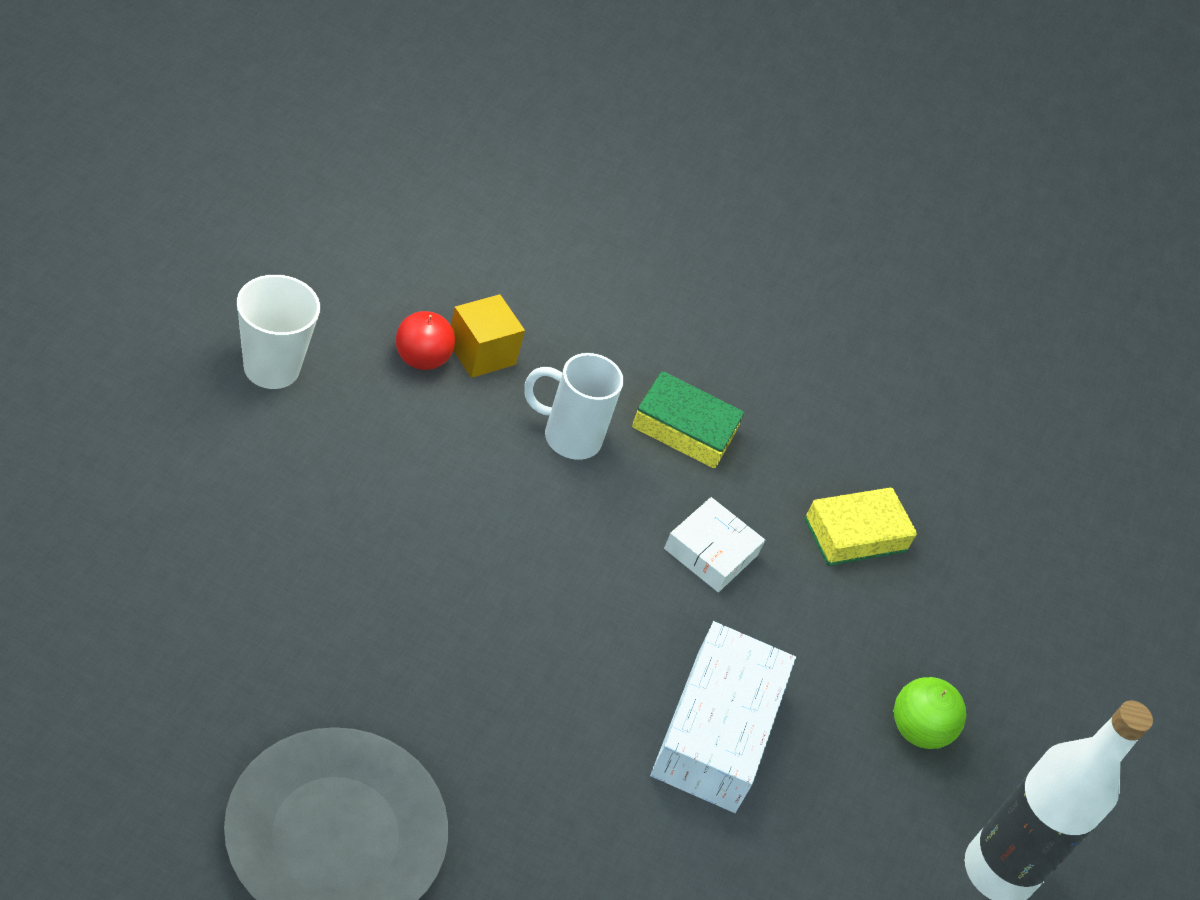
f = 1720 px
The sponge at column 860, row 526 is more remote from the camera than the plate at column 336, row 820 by 1.1 ft.
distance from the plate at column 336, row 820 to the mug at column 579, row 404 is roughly 1.7 ft
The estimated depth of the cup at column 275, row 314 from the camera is 6.2 ft.
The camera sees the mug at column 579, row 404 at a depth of 6.1 ft.
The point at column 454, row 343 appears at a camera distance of 6.4 ft.
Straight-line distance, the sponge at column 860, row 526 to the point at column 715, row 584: 0.6 ft.
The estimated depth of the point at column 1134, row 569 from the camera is 6.6 ft.
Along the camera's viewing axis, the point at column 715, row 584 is 6.1 ft out.
